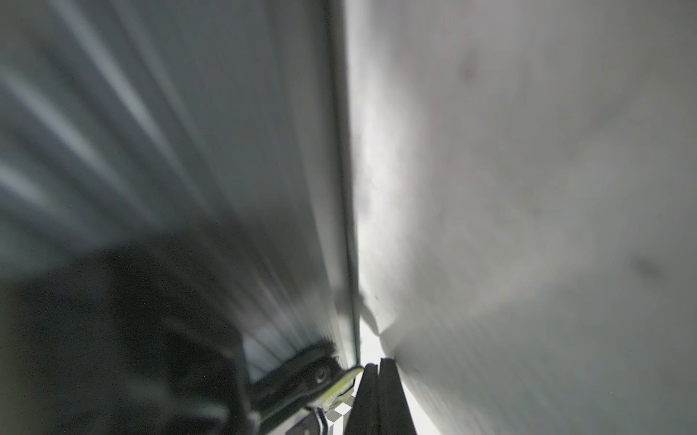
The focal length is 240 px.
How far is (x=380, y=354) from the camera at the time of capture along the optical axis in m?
0.096

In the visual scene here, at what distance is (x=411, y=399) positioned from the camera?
0.301 feet

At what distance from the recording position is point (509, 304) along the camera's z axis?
31mm

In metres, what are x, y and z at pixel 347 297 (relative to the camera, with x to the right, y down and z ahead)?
(-0.002, 0.025, 0.089)

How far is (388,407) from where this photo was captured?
6.7cm

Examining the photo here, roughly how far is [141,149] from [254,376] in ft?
0.263

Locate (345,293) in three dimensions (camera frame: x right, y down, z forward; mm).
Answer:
(-3, 23, 85)

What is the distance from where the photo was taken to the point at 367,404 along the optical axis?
70mm

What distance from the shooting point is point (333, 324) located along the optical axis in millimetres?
94

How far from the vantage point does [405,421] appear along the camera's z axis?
2.47 inches

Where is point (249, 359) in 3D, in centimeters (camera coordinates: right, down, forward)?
(-3.3, 4.0, 7.7)

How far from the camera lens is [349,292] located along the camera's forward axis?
8.7cm

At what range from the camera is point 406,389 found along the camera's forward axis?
93mm

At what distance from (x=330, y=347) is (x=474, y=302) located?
85 millimetres

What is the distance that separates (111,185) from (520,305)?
0.181 feet
